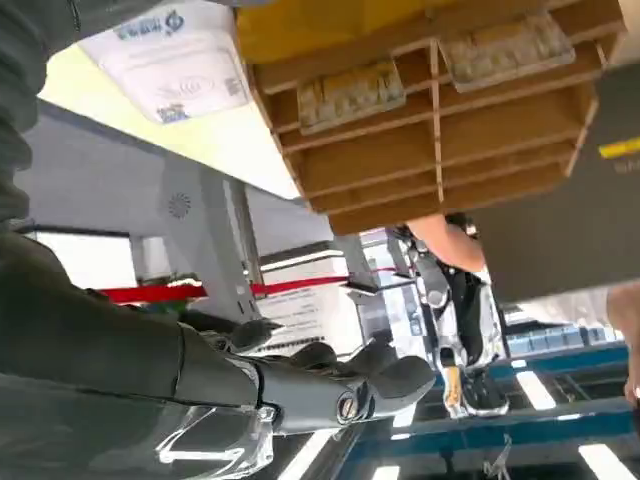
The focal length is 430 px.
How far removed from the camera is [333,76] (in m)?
0.24

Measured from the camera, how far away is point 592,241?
41.8cm

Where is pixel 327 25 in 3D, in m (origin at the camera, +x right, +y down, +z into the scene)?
(0.004, -0.120, 0.241)

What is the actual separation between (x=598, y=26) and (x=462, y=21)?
74 millimetres

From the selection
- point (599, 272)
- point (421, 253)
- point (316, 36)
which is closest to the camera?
point (316, 36)

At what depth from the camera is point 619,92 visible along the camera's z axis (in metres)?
0.48

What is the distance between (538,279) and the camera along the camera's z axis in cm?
41.7

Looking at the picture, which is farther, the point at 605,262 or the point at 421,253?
the point at 421,253

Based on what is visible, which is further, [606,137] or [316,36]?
[606,137]

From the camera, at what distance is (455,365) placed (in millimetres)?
2067

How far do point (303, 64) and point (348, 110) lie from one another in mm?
47

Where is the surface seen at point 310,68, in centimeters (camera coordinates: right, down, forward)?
(-0.5, -9.7, 24.4)

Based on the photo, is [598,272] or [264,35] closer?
[264,35]

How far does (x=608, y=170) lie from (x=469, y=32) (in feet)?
1.03

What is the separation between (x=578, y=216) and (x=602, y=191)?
0.126ft

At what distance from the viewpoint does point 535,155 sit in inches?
12.94

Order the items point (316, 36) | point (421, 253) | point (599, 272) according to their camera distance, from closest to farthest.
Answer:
point (316, 36) → point (599, 272) → point (421, 253)

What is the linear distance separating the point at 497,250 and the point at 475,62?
0.875ft

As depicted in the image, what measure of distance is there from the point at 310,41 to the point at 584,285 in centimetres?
33.7

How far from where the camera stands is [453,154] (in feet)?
1.02

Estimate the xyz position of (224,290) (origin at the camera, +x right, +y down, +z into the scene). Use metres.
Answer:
(-0.349, 0.185, 1.583)

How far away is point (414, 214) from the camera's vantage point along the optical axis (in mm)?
365

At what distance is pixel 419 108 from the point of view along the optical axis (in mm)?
277
